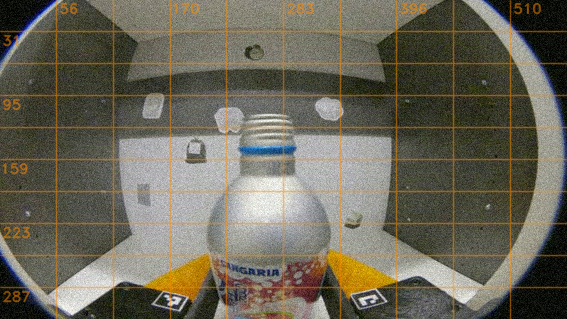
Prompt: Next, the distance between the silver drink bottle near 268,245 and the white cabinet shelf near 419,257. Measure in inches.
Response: 11.0

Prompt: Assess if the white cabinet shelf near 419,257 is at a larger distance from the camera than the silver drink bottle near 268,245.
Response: Yep.

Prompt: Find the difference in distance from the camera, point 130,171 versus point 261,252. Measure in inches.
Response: 7.3

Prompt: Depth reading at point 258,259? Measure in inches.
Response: 2.5

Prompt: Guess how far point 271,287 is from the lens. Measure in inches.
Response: 2.5

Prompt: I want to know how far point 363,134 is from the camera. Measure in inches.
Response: 12.1

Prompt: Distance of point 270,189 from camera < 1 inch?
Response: Nope.

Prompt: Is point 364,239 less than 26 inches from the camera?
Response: Yep.

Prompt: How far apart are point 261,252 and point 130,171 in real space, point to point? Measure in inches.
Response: 12.0

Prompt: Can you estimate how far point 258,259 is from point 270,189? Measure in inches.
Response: 1.2

